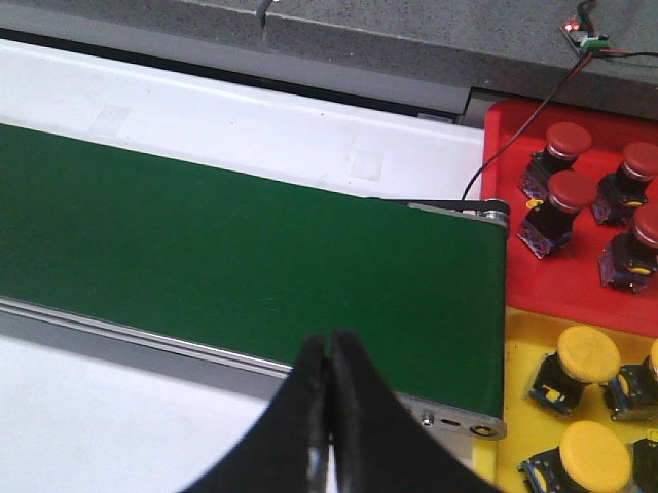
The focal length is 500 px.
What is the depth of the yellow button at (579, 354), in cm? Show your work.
True span ≈ 3.7 cm
Edge pixels: (557, 354), (619, 354)
Span in the image = 619 - 557 = 62 px
Depth = focal length * true span / span in the image = 500 * 3.7 / 62 = 29.8 cm
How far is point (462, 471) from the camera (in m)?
0.064
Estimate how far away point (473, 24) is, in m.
0.510
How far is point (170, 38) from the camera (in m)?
0.569
